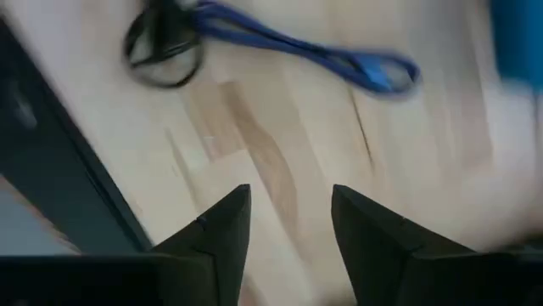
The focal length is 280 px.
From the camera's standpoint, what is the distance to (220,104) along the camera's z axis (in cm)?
19.2

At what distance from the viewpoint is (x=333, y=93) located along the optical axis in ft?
0.64

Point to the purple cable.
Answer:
(296, 47)

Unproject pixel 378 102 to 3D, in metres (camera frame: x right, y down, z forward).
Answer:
(0.078, -0.037, 0.200)

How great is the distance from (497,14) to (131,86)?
0.824ft

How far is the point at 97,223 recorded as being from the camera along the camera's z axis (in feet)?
0.69

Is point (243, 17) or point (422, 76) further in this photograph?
point (422, 76)

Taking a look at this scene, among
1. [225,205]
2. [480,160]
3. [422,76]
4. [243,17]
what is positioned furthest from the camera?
[480,160]

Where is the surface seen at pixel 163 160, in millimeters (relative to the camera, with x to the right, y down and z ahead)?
(-78, 5, 200)

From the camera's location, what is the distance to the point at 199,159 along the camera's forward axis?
20.1cm

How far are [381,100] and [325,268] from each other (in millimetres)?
145

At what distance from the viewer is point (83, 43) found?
17.5 cm

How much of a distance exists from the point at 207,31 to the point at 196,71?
0.03 metres

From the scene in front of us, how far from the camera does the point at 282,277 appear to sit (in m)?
0.23

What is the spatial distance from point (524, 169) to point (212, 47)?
263 mm

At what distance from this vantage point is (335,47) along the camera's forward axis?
0.19 metres

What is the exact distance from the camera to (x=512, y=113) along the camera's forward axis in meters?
0.21

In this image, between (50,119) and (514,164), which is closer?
(50,119)
